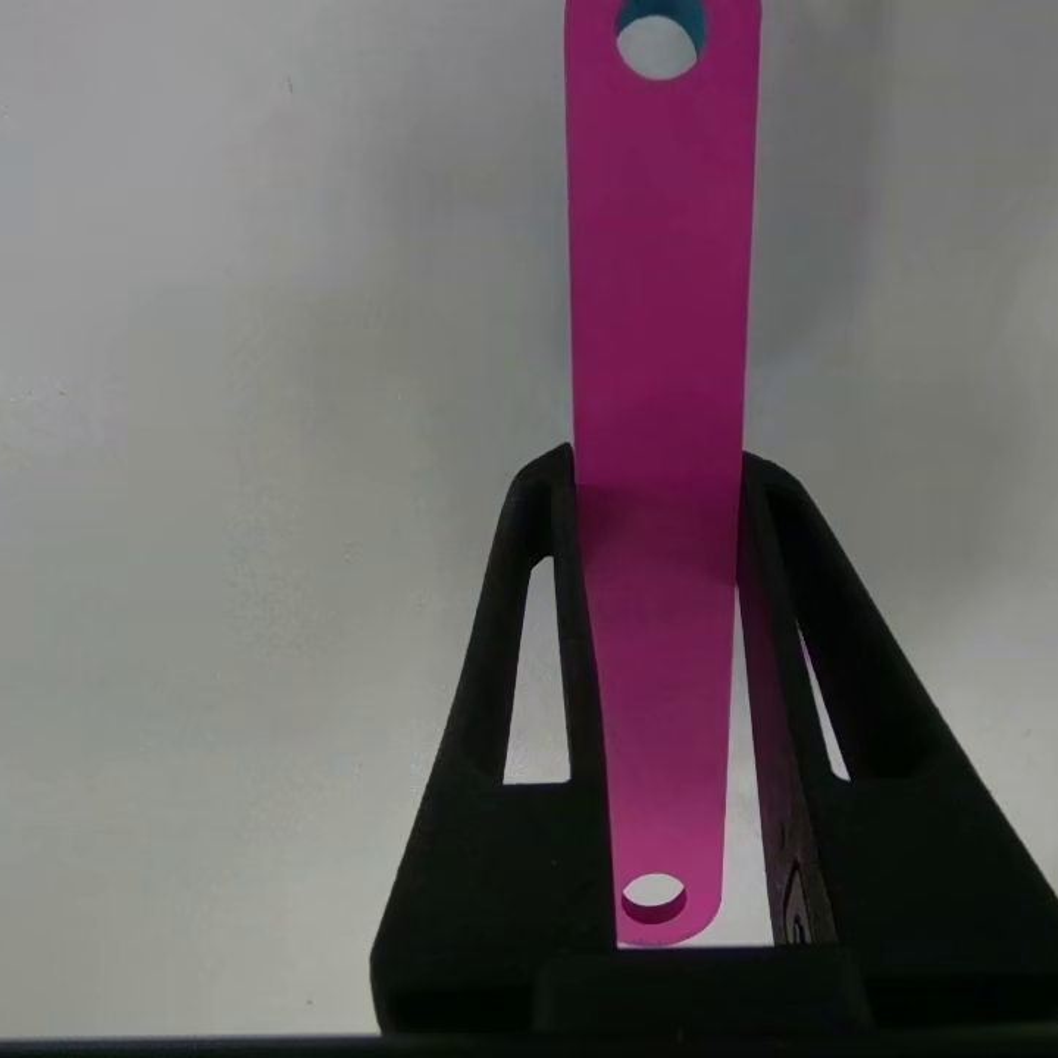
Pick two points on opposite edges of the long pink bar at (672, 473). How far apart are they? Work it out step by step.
Actual size ≈ 2.0 cm
Endpoints: (575, 473), (741, 473)
Apparent size = 741 - 575 = 166 px
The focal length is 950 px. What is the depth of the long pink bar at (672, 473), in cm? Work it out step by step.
Depth = focal length * actual size / apparent size = 950 * 2.0 / 166 = 11.4 cm
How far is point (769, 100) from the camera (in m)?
0.123
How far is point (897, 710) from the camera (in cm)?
8.8
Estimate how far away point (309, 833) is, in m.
0.162
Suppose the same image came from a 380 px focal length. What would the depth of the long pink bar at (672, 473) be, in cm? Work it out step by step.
Depth = focal length * actual size / apparent size = 380 * 2.0 / 166 = 4.6 cm
